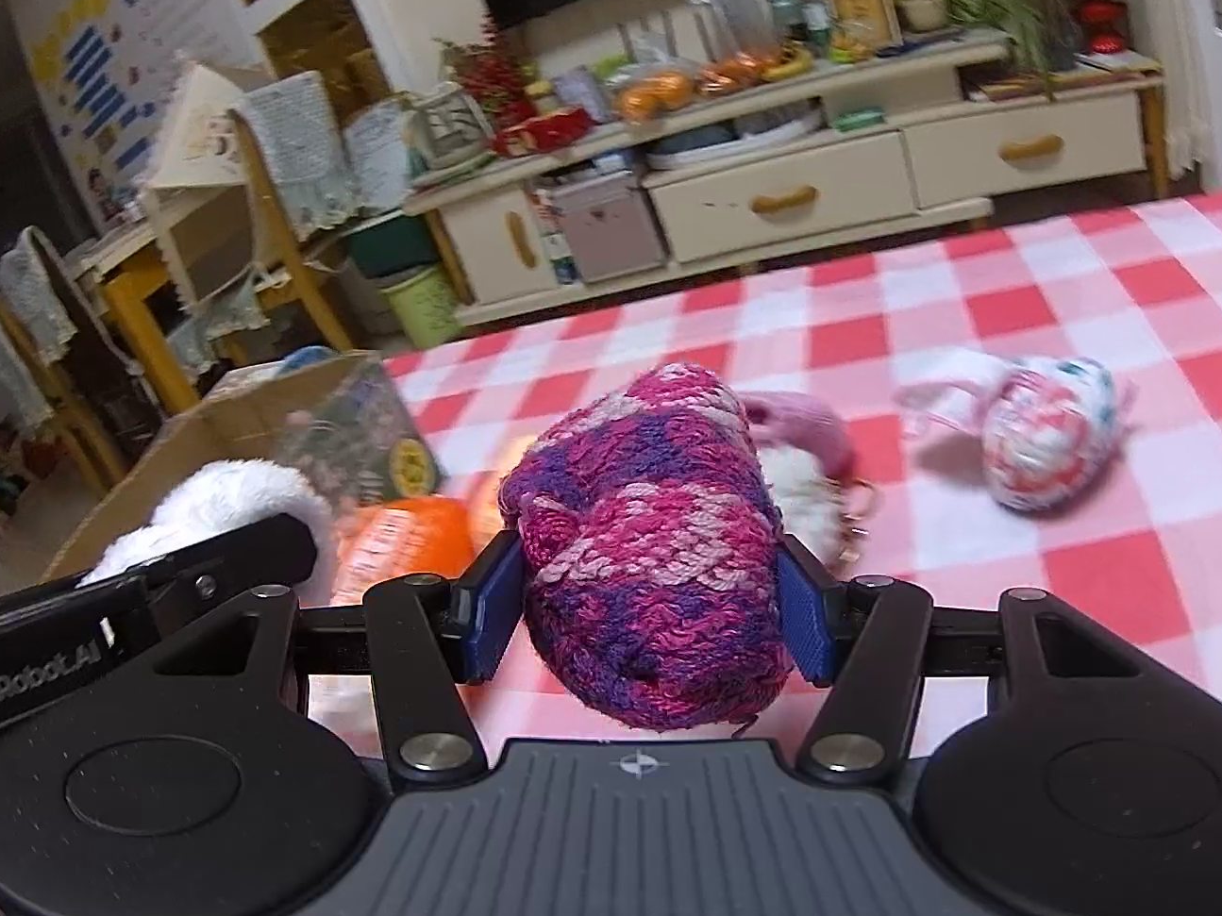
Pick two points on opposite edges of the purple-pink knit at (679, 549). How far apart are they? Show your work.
Actual size ≈ 4.6 cm
Edges: (530, 584), (778, 526)
Size in the image = √((778 - 530)² + (584 - 526)²) = 255 px
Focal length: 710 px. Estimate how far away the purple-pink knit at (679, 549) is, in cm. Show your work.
Distance = focal length · actual size / size in the image = 710 · 4.6 / 255 = 12.8 cm
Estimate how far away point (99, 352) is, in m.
1.452
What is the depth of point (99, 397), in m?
1.603
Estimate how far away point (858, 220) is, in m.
1.328
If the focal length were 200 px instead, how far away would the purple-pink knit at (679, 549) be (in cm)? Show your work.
Distance = focal length · actual size / size in the image = 200 · 4.6 / 255 = 3.6 cm
